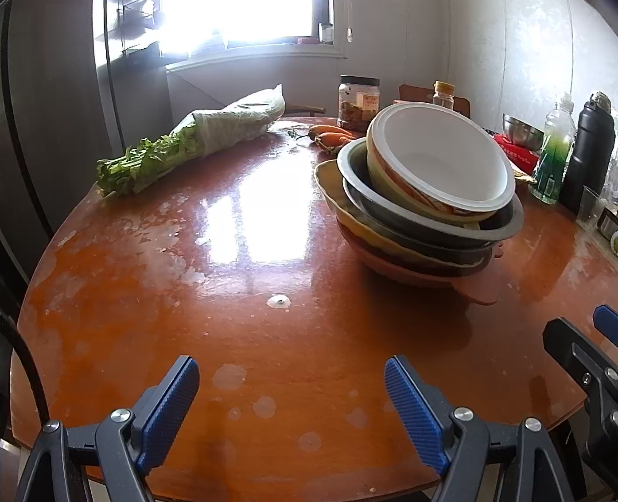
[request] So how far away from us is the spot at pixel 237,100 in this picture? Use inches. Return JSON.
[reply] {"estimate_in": 48.4}
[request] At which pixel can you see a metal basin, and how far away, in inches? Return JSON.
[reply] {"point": [415, 222], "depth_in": 5.4}
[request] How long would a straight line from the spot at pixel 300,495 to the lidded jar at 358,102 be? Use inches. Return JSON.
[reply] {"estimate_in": 26.3}
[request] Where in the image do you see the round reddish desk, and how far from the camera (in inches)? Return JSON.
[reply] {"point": [173, 285], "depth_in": 7.1}
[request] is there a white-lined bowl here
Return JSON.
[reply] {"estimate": true}
